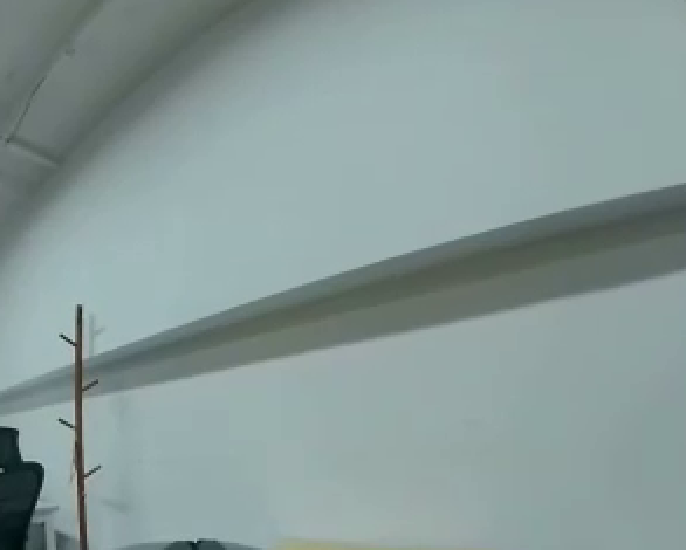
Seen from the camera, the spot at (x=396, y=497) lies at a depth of 85.7 centimeters.
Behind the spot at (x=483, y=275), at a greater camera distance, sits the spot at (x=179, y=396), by 17.2 centimeters.
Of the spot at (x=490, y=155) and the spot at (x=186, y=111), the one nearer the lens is the spot at (x=490, y=155).
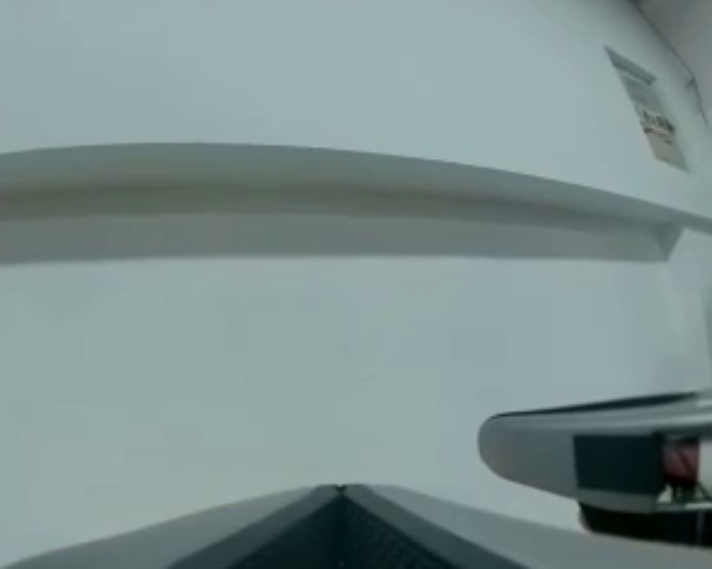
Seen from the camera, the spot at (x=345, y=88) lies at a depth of 68.6 centimeters.
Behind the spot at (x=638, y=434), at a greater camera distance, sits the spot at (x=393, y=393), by 62.3 centimeters.
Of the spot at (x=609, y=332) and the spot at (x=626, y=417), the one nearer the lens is the spot at (x=626, y=417).
